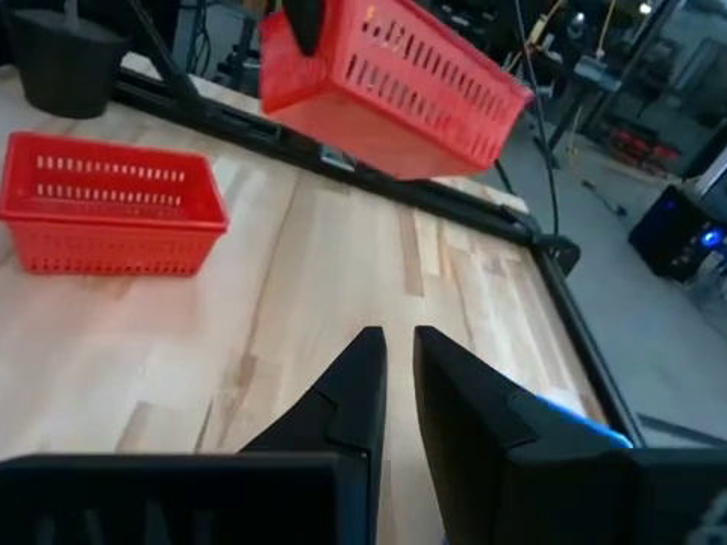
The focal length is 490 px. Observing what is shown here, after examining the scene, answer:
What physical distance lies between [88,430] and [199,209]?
230 millimetres

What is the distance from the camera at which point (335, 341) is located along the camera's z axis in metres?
0.420

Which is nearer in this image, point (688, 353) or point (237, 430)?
point (237, 430)

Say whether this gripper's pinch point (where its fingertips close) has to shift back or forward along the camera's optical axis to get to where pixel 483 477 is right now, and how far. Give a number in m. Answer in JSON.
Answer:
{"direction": "back", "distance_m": 0.040}

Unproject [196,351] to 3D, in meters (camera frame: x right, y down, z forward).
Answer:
(-0.122, 0.058, 0.356)

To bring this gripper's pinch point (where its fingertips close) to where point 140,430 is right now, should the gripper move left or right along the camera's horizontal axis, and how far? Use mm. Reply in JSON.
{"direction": "left", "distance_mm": 144}

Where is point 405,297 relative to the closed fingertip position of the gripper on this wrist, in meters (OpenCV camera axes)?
(0.034, 0.008, 0.415)

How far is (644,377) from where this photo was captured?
2263 millimetres

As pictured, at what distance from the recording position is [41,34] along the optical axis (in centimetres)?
52.9

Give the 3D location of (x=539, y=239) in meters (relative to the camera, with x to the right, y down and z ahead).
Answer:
(0.275, -0.051, 0.771)

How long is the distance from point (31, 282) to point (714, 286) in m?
3.930

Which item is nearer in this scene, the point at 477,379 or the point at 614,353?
the point at 477,379

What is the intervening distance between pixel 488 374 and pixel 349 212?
566 millimetres

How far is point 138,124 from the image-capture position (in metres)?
0.636

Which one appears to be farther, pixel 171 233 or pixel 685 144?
pixel 685 144

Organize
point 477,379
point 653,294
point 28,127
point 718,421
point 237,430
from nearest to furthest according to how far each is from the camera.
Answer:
point 477,379, point 237,430, point 28,127, point 718,421, point 653,294

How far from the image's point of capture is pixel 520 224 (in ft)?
2.647

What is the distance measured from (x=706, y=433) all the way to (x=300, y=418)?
2561mm

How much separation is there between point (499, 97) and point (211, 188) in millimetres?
264

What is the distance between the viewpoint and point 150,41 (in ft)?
2.115

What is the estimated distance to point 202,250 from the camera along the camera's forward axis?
407 millimetres

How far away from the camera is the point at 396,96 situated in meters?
0.267

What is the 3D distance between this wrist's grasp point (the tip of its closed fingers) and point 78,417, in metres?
0.258

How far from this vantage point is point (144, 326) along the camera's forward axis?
1.176ft

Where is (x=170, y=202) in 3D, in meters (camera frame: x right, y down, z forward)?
(-0.192, -0.070, 0.488)

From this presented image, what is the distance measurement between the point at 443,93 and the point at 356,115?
52 mm

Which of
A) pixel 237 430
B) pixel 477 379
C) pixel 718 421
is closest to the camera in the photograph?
pixel 477 379
